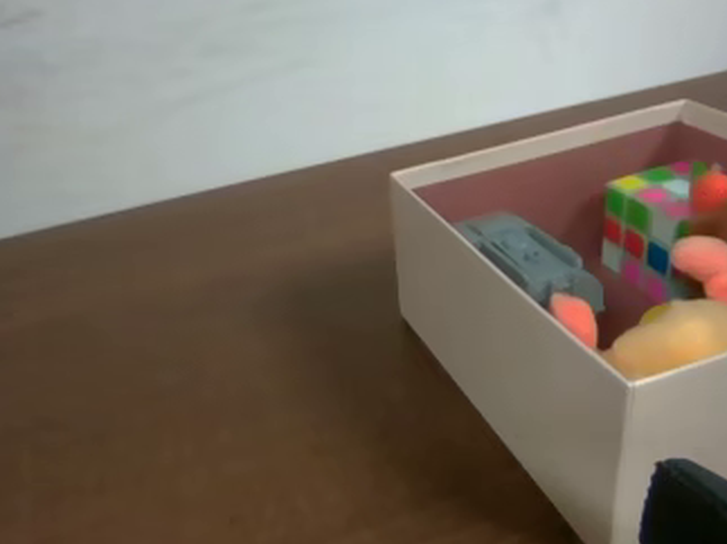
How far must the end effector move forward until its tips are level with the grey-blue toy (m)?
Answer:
approx. 0.228 m
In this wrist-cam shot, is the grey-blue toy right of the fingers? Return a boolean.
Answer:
true
